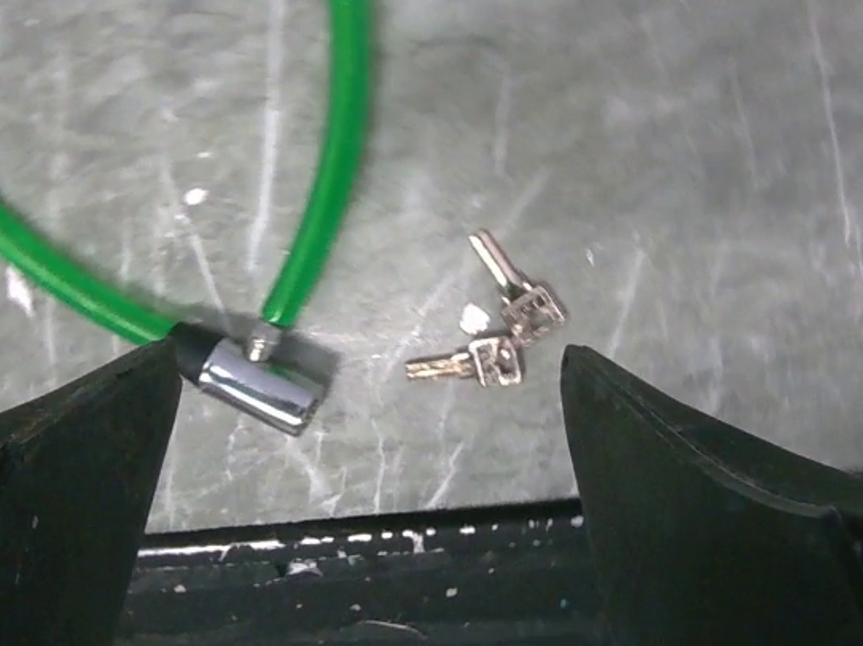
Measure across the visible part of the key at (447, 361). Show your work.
Actual size ≈ 3.9 cm
Endpoints: (408, 361), (521, 361)
Size in pixels = 521 − 408 = 113 px
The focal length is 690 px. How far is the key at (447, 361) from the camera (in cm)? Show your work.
Distance = focal length × actual size / size in pixels = 690 × 3.9 / 113 = 23.8 cm
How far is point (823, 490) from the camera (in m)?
0.070
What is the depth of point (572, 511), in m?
0.250
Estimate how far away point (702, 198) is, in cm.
21.2
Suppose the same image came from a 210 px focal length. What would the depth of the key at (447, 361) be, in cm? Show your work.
Distance = focal length × actual size / size in pixels = 210 × 3.9 / 113 = 7.2 cm
